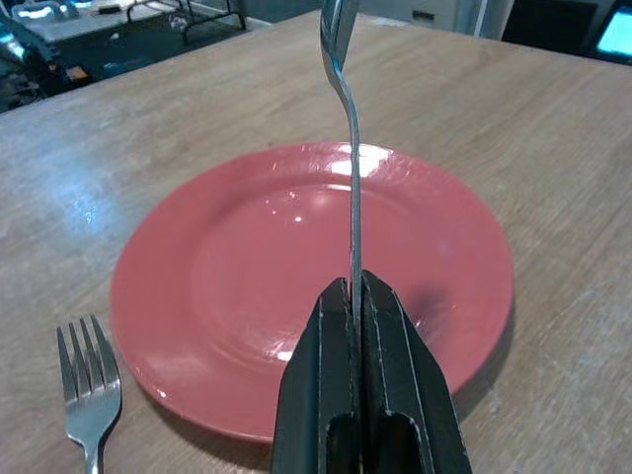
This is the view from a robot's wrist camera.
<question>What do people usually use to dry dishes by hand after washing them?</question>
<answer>A dish towel</answer>
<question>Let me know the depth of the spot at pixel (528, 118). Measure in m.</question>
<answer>Close to 0.365m.</answer>
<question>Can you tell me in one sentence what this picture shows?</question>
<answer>A dark gripper holds a metal utensil over a reddish-pink plate on a wooden-looking table, with a fork lying to the left of the plate.</answer>
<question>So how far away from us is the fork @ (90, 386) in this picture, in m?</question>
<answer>0.197m, roughly.</answer>
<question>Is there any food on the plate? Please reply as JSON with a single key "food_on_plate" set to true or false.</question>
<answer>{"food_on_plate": false}</answer>
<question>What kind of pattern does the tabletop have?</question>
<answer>Light brown wood grain</answer>
